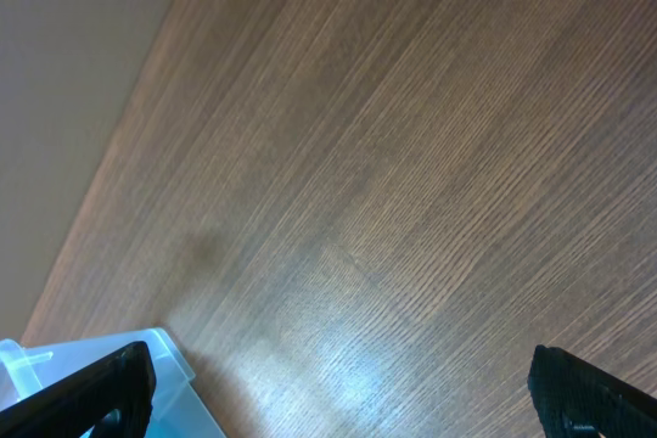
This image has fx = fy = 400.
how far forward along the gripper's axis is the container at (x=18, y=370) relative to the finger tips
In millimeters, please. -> 137
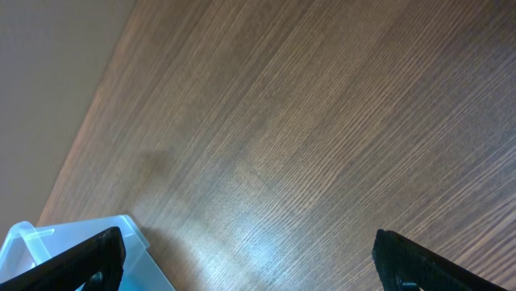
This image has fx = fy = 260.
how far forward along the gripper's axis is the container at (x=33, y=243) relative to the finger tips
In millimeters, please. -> 140
